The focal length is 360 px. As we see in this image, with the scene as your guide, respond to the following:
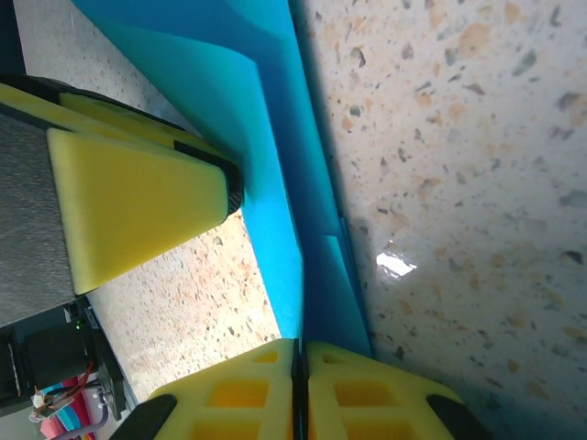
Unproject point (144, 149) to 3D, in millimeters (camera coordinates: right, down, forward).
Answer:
(-34, -17, 81)

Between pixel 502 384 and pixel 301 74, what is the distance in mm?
74

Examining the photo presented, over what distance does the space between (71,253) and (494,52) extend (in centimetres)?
8.6

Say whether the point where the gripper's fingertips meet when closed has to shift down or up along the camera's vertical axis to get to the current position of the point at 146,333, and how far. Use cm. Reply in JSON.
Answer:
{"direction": "down", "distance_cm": 4.2}

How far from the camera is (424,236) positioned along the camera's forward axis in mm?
69

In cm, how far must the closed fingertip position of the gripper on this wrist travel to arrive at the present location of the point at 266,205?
4.1

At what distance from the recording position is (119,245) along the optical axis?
7.9 cm

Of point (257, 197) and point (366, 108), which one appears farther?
point (257, 197)

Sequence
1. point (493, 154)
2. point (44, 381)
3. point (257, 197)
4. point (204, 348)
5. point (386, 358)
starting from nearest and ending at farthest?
point (493, 154), point (386, 358), point (257, 197), point (204, 348), point (44, 381)

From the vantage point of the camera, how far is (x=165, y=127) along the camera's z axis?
0.121 meters

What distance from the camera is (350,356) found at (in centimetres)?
7.8

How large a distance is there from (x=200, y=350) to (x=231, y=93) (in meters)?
0.127

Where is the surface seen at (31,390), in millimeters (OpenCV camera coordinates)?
(-269, 170, 363)

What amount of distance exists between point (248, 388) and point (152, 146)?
5.9 centimetres

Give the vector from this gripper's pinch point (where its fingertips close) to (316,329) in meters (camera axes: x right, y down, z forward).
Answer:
(0.004, -0.007, 0.001)

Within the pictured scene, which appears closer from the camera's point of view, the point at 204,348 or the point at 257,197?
the point at 257,197

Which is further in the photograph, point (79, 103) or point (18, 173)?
point (79, 103)

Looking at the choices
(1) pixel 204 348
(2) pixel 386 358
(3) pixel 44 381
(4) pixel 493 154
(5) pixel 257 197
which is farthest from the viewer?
(3) pixel 44 381

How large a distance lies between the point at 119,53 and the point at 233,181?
132mm

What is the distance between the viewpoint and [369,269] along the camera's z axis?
0.081 metres

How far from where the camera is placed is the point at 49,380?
378mm

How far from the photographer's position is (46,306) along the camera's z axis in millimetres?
78

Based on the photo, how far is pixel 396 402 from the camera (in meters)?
0.061

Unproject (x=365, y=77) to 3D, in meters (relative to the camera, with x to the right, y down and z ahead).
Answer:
(0.014, -0.030, 0.072)

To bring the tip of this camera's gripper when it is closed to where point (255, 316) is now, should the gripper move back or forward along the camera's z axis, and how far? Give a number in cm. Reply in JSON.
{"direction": "forward", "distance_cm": 3.3}

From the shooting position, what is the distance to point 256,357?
0.078 m
